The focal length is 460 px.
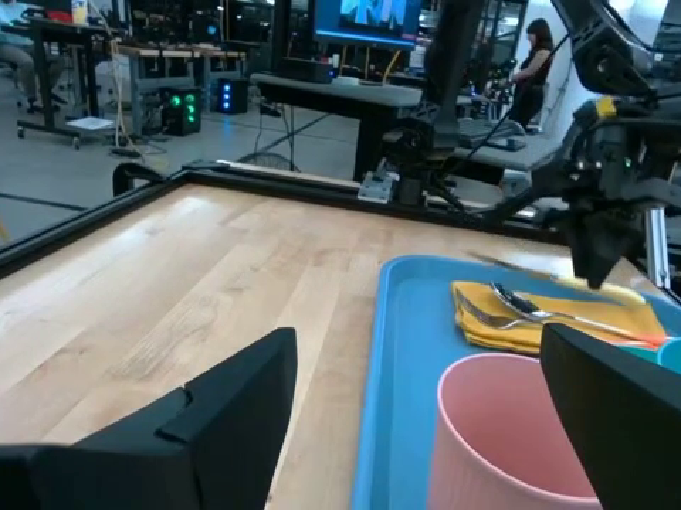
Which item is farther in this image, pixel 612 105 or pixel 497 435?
pixel 612 105

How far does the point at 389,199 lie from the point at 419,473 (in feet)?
1.771

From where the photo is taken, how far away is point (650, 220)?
0.654 m

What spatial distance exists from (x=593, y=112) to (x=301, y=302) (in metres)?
0.374

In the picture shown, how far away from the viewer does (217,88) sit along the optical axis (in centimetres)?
507.0

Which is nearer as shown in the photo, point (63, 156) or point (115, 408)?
point (115, 408)

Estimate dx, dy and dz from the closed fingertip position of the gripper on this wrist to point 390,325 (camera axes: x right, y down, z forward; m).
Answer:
(0.030, 0.046, 0.323)

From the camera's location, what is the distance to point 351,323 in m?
0.435

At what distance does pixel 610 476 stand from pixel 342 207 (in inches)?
27.02

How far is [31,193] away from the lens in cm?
296.0

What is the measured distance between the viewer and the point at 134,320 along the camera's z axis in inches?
15.79

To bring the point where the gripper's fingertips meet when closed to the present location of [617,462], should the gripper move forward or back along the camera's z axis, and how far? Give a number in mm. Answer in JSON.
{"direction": "back", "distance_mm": 33}

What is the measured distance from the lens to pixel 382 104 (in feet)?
3.766

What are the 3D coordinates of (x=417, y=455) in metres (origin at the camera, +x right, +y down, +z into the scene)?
(0.051, 0.131, 0.294)

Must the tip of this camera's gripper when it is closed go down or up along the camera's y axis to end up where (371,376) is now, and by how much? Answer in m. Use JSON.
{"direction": "down", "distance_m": 0.068}

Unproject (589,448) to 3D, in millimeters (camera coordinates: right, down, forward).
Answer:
(48, 37, 84)

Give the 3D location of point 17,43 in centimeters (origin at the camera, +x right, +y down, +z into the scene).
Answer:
(-270.4, -178.3, 404.2)

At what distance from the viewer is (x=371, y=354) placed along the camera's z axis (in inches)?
14.04

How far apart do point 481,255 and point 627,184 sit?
0.735ft

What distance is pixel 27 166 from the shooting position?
3429 millimetres

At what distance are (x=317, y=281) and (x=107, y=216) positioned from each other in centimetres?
28.4

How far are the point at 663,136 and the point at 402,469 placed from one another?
16.52 inches

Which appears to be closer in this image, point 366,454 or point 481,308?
point 366,454

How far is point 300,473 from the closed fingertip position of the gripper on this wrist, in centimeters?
20.4

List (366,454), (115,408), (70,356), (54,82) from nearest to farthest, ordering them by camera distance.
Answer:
(366,454), (115,408), (70,356), (54,82)

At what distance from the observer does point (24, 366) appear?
33.6 centimetres

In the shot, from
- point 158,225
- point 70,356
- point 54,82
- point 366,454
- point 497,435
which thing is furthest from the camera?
point 54,82
